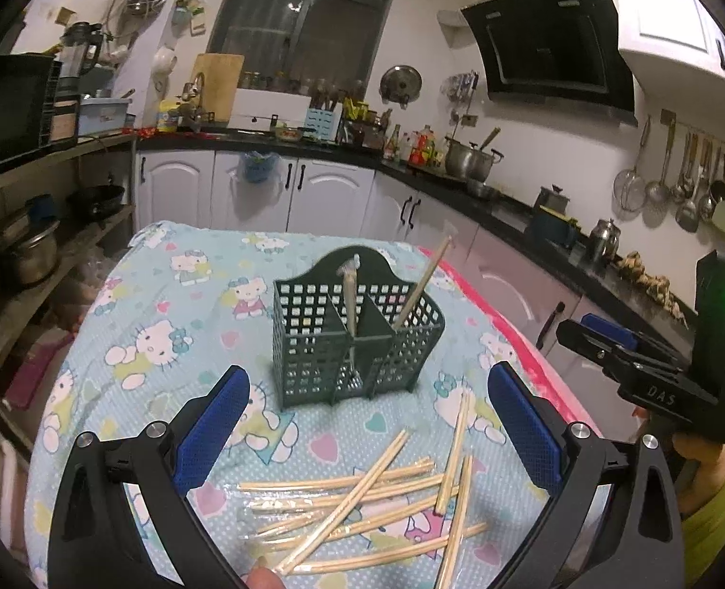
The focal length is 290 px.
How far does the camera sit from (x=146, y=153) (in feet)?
3.265

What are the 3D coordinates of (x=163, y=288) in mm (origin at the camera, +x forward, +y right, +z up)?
(412, -334, 8)

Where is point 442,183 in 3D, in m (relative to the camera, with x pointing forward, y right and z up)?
(1.091, 0.320, 0.445)

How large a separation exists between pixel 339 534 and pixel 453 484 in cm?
13.2

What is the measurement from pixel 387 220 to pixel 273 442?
1.210 m

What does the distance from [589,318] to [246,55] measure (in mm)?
2244

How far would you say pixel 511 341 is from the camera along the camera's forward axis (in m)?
0.517

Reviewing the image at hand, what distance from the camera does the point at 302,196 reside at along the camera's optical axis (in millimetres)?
1409

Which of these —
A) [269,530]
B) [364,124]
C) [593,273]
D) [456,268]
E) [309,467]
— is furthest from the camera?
[364,124]

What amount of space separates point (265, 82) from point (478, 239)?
168.9 centimetres

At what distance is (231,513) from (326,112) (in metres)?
2.030

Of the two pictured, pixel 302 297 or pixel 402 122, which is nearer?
pixel 302 297

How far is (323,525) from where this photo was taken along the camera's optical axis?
192 millimetres

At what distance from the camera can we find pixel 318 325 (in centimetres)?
34.5

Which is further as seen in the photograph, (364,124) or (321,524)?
(364,124)

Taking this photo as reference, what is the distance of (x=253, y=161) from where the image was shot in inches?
45.48

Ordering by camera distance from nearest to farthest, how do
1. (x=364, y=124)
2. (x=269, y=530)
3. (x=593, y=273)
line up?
(x=269, y=530), (x=593, y=273), (x=364, y=124)

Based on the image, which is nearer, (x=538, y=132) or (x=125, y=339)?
(x=125, y=339)

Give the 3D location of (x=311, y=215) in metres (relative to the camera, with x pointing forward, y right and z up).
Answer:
(1.482, -0.268, 0.410)

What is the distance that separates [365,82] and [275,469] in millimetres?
2149

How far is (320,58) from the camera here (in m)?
1.520

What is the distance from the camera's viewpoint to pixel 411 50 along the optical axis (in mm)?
1539

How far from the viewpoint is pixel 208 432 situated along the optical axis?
0.075m
